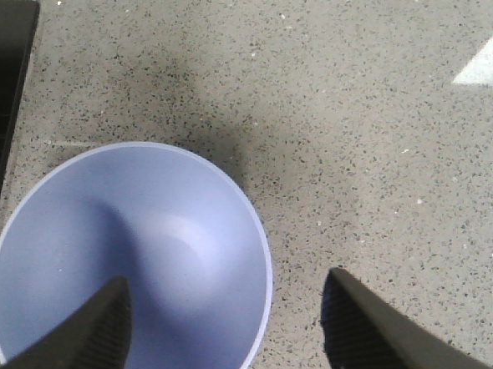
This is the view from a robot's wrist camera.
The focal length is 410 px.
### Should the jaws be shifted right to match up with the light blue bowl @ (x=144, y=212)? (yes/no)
no

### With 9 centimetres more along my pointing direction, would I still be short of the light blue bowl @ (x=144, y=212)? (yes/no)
yes

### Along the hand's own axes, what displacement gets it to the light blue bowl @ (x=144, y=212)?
left: 5.6 centimetres / down: 4.2 centimetres / forward: 16.2 centimetres

